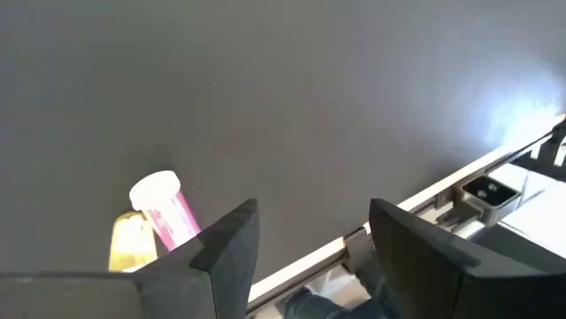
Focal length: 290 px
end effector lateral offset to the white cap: left 8 centimetres
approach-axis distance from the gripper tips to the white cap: 5 centimetres
